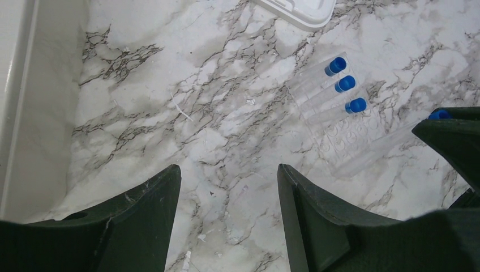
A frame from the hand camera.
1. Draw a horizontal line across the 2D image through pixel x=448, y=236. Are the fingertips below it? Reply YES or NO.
NO
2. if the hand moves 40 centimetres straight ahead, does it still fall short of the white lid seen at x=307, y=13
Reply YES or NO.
NO
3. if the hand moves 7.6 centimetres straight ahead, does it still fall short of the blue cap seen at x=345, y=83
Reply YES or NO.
YES
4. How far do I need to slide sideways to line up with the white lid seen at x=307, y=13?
right: 9.3 centimetres
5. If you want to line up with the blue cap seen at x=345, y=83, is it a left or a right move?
right
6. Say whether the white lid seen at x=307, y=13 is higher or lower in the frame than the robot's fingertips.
higher
